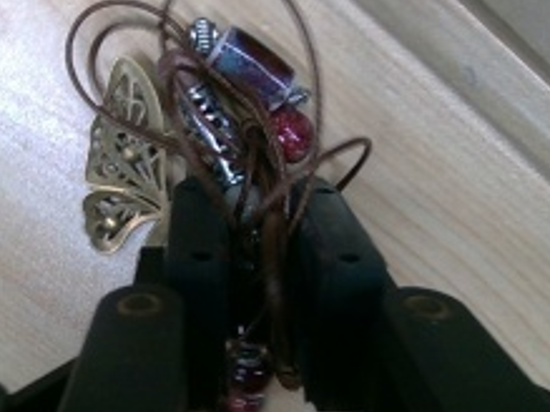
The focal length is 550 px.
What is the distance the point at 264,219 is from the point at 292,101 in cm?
2.3

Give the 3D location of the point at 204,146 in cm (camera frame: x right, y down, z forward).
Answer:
(-1.1, -0.9, 8.6)

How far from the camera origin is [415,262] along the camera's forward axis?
116mm

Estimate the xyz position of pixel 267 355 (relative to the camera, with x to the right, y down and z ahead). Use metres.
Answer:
(-0.001, 0.024, 0.090)

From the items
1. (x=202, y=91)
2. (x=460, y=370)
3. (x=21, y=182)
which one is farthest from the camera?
(x=21, y=182)

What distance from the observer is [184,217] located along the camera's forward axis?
0.083 meters

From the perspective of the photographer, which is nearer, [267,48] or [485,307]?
[267,48]

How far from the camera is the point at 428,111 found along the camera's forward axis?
0.108 m

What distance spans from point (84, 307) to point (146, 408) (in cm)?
6.6

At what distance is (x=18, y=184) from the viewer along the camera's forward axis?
0.348ft

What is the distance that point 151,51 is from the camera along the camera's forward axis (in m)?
0.102

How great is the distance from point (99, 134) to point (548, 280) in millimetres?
96

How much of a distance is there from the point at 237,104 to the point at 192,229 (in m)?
0.021

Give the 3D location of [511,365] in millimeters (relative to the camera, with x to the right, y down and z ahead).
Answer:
(26, 18, 65)

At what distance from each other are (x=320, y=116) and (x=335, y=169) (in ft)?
0.038

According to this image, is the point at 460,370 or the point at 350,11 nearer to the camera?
the point at 460,370

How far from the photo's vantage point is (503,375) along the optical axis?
0.063 m

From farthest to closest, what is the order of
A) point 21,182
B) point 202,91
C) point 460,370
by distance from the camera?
point 21,182
point 202,91
point 460,370

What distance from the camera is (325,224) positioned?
0.082m

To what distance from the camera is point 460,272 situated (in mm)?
117

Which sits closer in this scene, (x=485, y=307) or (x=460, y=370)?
(x=460, y=370)

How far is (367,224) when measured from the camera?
11.3 cm
